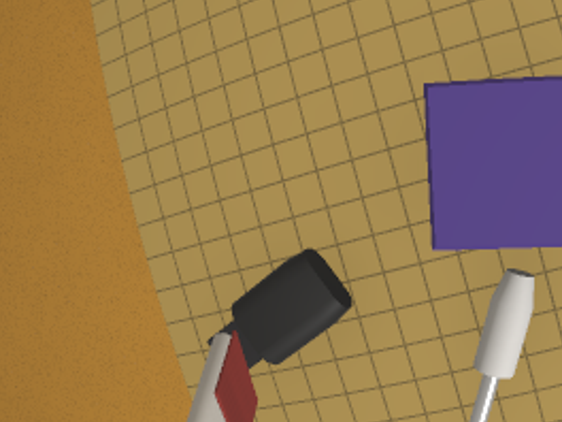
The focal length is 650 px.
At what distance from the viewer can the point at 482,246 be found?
0.366ft

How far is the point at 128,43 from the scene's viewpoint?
0.567 feet

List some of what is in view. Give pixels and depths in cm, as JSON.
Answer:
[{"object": "plug", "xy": [501, 342], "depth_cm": 13.2}, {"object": "USB stick", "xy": [288, 310], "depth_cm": 14.9}, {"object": "block", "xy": [511, 163], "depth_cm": 10.8}]

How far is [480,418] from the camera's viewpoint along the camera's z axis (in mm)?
138

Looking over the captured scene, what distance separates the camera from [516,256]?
138 millimetres

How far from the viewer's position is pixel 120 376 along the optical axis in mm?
1045

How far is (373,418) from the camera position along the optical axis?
155 mm

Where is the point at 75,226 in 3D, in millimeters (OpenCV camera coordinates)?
(-343, 27, 1049)

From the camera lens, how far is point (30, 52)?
41.83 inches

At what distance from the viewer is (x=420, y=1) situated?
0.14 m
